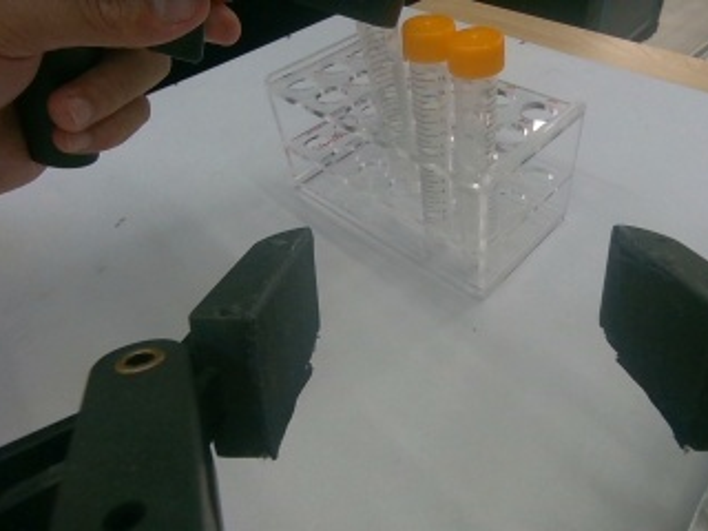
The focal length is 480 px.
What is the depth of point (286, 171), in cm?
33.0
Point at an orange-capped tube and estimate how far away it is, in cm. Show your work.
Pixel: (428, 29)
Endpoints: (403, 38), (450, 38)
Apparent size = 450 - 403 = 47 px
True size: about 1.8 cm
Distance = focal length * true size / apparent size = 480 * 1.8 / 47 = 18.4 cm
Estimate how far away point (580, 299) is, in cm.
24.1
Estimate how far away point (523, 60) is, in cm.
42.0
